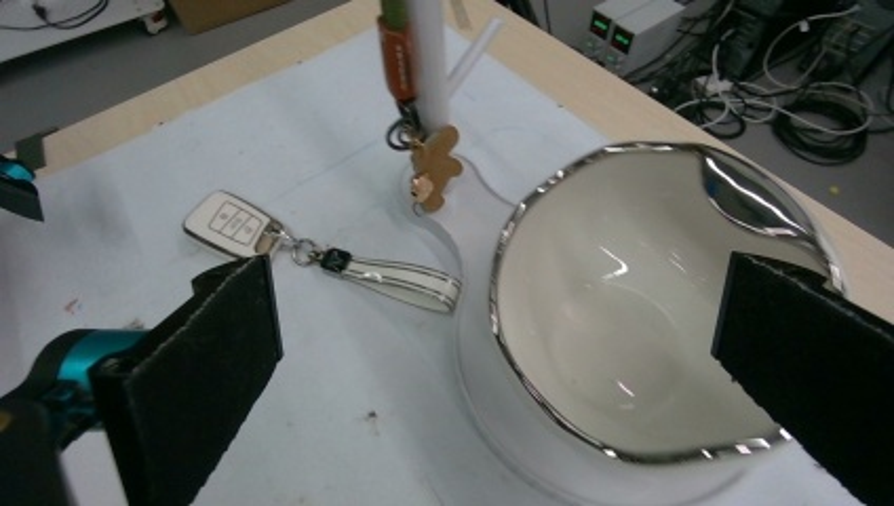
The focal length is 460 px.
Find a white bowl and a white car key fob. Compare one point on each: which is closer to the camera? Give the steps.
White bowl: pixel (618, 241), depth ≈ 22.9 cm
White car key fob: pixel (228, 224), depth ≈ 29.4 cm
Depths: 22.9 < 29.4
Closer to the camera: white bowl
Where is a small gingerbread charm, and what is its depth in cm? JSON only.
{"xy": [435, 165], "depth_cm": 26.2}
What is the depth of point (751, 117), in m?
1.222
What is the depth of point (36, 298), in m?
0.292
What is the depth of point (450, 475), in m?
0.223
